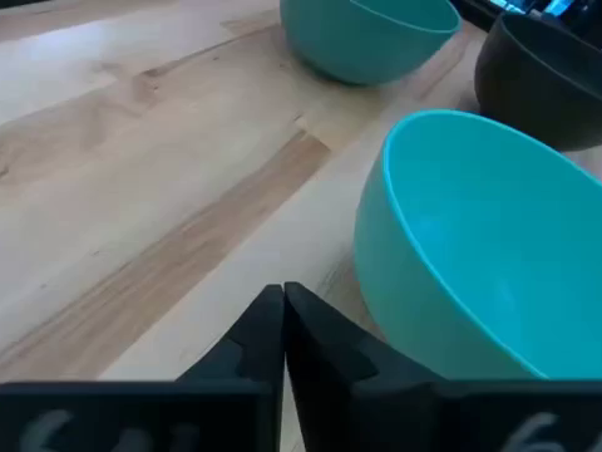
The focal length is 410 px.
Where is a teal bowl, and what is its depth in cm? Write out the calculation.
Pixel: (366, 39)
Opposite edges: (290, 42), (443, 42)
Size in pixels = 443 - 290 = 153 px
True size ≈ 11.4 cm
Distance from the camera = focal length * true size / size in pixels = 410 * 11.4 / 153 = 30.5 cm
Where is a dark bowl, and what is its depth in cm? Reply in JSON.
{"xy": [556, 89], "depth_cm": 30.5}
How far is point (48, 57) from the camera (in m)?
0.249
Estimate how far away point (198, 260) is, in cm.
19.3
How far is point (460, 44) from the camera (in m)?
0.511
